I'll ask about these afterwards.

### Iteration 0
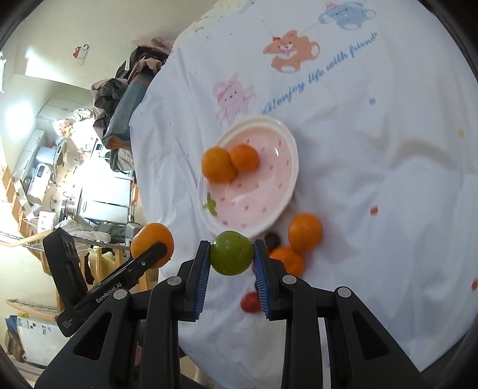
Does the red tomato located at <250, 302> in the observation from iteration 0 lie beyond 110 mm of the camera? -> yep

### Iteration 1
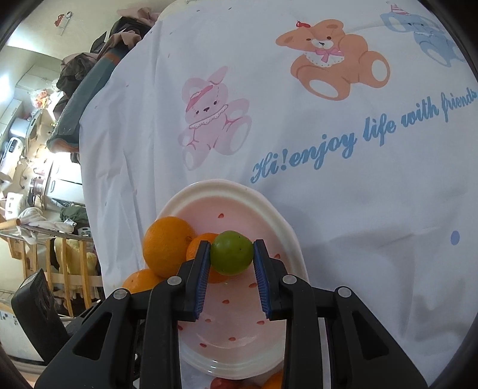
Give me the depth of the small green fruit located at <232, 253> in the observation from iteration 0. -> around 115 mm
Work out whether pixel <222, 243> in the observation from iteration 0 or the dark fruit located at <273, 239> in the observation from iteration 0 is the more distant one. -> the dark fruit located at <273, 239> in the observation from iteration 0

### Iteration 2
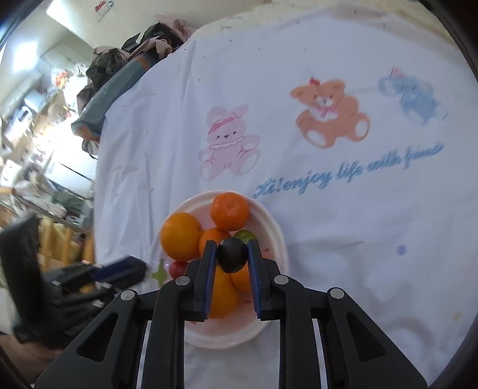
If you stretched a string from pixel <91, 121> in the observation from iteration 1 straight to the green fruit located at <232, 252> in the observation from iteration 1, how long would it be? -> around 481 mm
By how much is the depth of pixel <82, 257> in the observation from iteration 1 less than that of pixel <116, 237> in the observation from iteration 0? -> 894 mm
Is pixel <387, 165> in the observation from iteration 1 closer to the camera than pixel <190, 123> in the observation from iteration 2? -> yep
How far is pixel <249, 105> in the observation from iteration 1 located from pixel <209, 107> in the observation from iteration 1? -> around 62 mm
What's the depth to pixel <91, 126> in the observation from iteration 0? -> around 2208 mm
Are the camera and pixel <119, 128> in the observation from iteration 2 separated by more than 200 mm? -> yep
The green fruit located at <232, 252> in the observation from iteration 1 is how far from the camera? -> around 116 mm
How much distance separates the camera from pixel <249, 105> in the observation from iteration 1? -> around 176 mm
